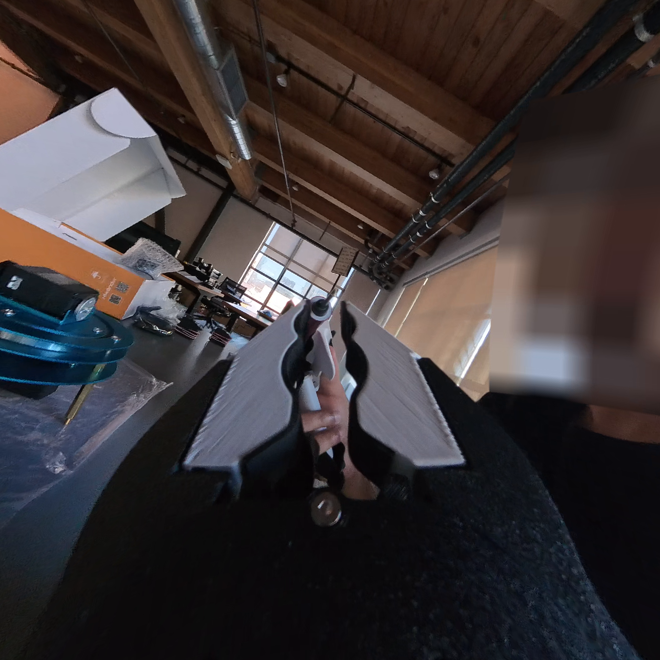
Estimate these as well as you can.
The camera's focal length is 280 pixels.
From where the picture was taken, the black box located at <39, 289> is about 19 centimeters away.
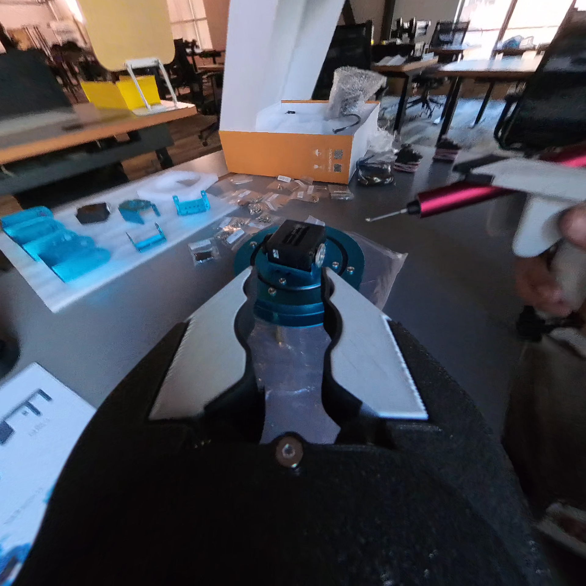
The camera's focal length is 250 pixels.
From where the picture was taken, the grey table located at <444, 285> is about 30 centimeters away.
